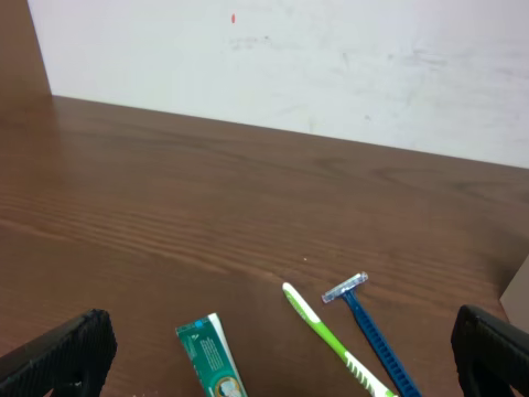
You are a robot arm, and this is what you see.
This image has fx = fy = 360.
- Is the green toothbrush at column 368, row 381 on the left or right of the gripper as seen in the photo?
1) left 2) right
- 2
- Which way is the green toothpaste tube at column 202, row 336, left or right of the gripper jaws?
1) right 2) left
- 2
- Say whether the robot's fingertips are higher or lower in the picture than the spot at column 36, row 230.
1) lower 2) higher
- 1
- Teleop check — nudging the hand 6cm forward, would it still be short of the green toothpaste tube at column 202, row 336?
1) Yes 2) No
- 1
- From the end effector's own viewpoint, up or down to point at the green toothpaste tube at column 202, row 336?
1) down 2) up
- 1
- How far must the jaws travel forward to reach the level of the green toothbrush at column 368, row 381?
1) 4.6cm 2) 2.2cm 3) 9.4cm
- 3
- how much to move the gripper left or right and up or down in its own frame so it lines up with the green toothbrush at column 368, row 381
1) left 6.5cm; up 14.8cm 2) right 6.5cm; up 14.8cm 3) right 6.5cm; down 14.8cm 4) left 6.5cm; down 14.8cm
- 3
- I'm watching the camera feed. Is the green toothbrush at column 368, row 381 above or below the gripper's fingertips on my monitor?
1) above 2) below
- 2
